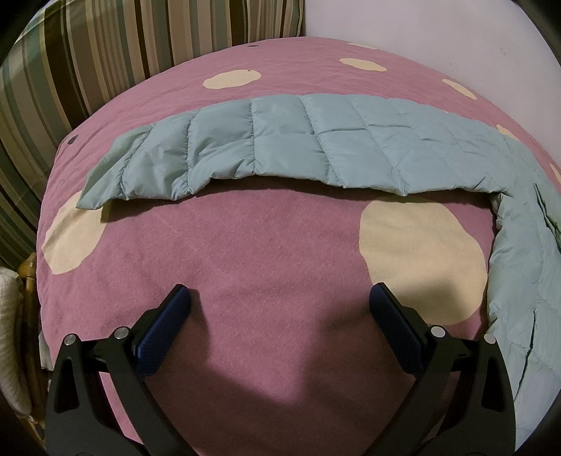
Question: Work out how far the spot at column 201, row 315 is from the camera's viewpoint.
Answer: Approx. 9.9 cm

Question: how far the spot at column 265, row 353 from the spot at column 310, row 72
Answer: Approx. 39.4 cm

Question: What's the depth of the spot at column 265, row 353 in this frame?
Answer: Approx. 9.0 cm

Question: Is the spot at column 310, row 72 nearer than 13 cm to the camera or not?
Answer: No

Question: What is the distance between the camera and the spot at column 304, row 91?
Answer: Approx. 24.6 cm

